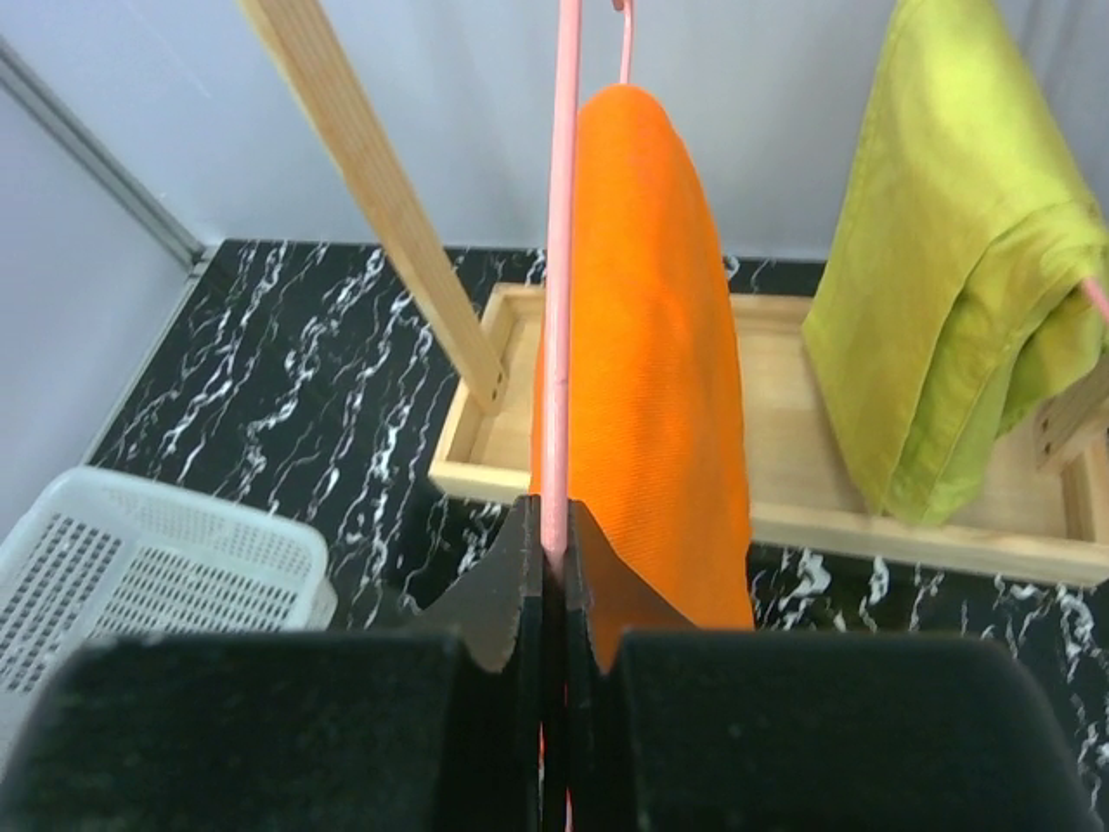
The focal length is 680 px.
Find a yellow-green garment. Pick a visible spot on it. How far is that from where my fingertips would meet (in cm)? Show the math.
Where the fingertips would meet: pixel (553, 512), depth ≈ 14.9 cm
Yellow-green garment: pixel (953, 319), depth ≈ 33.7 cm
Forward = object depth - fingertip depth = 33.7 - 14.9 = 18.8 cm
Right of the fingertips ≈ 19.9 cm
Down from the fingertips ≈ -7.1 cm
Total distance = √(forward² + right² + down²) = √(18.8² + 19.9² + (-7.1)²) = 28.3 cm
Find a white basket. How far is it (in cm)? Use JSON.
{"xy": [113, 553], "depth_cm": 72.7}
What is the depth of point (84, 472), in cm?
67.3
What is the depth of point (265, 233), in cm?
95.4
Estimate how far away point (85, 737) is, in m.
0.03
